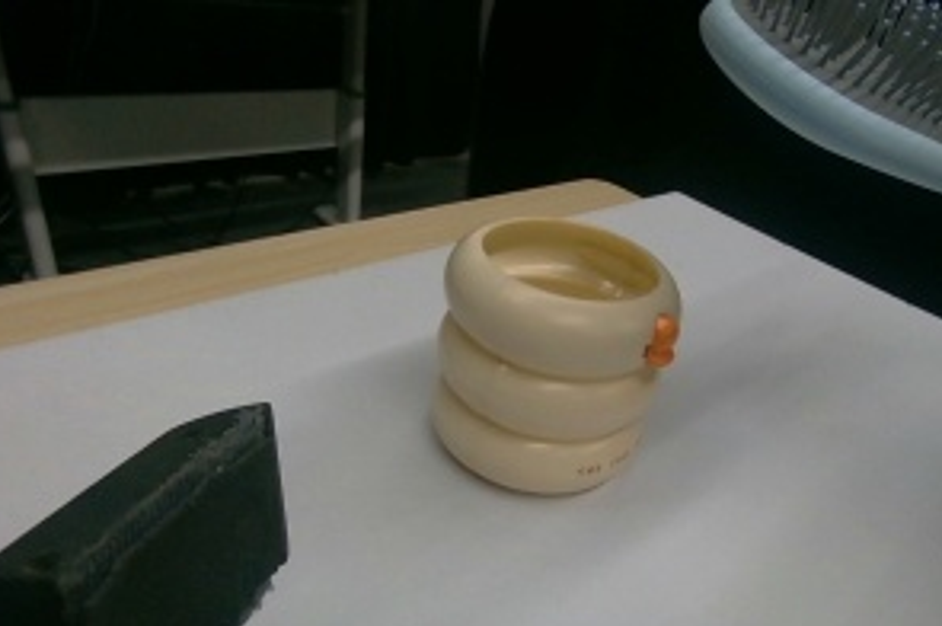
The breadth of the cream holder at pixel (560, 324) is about 3.8 in.
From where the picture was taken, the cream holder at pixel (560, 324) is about 10.4 in away.
